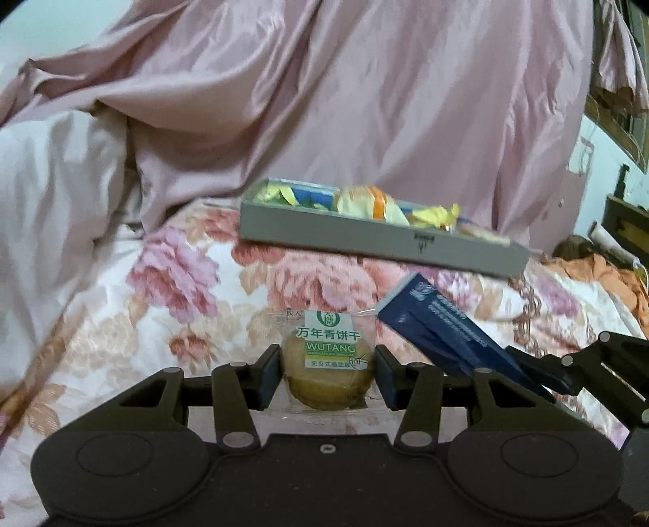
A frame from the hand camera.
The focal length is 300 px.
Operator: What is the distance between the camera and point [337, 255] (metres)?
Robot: 0.303 m
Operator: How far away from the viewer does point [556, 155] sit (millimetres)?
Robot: 555 mm
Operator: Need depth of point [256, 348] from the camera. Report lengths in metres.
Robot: 0.256 m
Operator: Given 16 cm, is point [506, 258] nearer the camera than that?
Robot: No
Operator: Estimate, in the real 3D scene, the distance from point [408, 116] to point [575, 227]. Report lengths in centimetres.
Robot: 79.8 cm
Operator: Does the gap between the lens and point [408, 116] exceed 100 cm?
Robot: No
